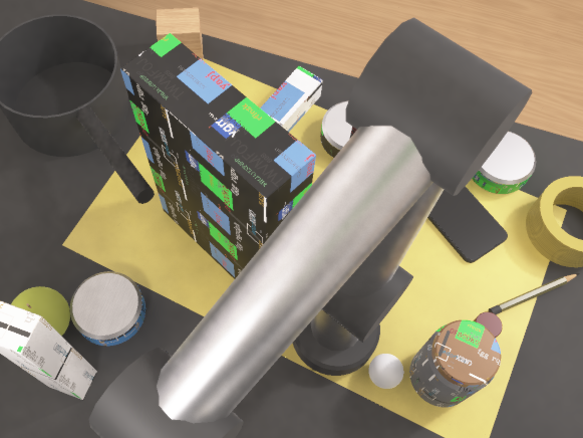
* **lens-to-box at [37, 349] distance:** 56.5 cm
* **depth difference (the spot at pixel [471, 275] farther than the spot at pixel [257, 321]):** 39.3 cm
* **the spot at pixel [213, 9] vs the spot at pixel [301, 345] nearer camera:** the spot at pixel [301, 345]
* **the pencil at [531, 294] depth estimate:** 79.9 cm
